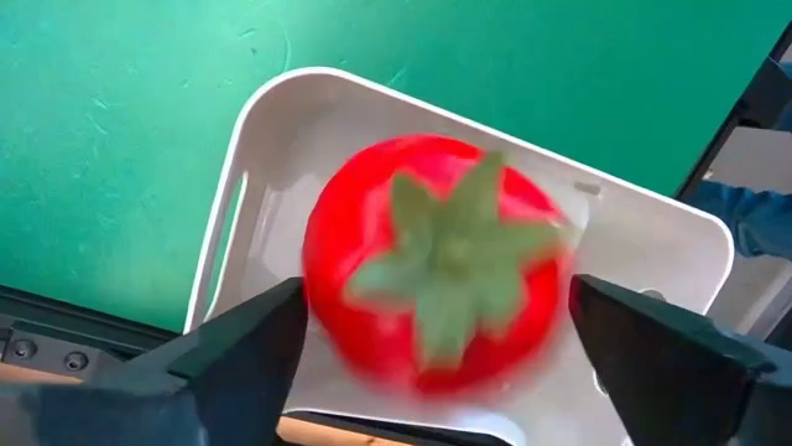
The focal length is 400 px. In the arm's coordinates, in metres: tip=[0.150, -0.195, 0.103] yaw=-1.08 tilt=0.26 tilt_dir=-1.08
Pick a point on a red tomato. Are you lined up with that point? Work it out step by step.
Red tomato: pixel (432, 268)
Going straight down, the gripper lands at: (436, 297)
Error right in the image ≈ -0.002 m
Error up in the image ≈ 0.009 m
Image right, in the arm's axes = (cos(yaw), sin(yaw)) = (cos(-1.08), sin(-1.08)) = (0.471, -0.882)
Image up, in the arm's axes = (-sin(yaw), cos(yaw)) = (0.882, 0.471)
Move = error right × image right + error up × image up = -0.002 × (0.471, -0.882) + 0.009 × (0.882, 0.471) = (0.007, 0.006) m
New position = tip + move = (0.150, -0.195) + (0.007, 0.006) = (0.157, -0.189) m
Length of the move = √(0.007² + 0.006²) = 0.009 m
Lined up (within 0.02 m)? 0.009 < 0.02, so yes
